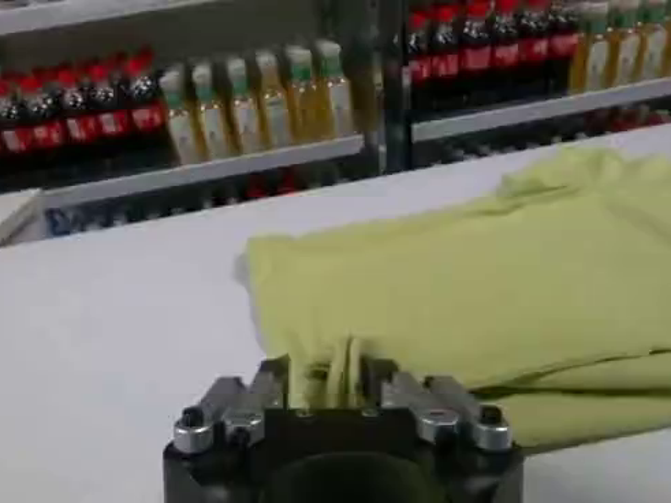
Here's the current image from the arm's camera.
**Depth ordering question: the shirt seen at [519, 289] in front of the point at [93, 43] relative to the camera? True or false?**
True.

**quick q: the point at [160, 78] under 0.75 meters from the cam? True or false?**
False.

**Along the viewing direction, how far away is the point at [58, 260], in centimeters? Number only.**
45.0

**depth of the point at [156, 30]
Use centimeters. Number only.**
113.1

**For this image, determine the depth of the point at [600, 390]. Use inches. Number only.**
9.8

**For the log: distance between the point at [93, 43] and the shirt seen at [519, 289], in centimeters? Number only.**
121.9

